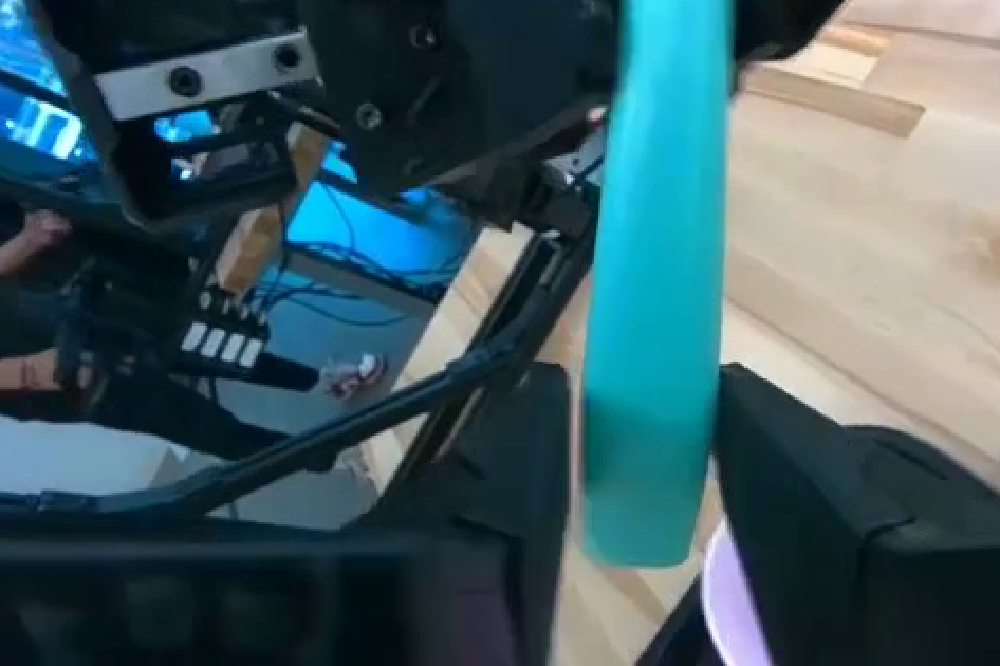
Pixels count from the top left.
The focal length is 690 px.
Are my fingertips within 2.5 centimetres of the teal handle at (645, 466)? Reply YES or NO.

YES

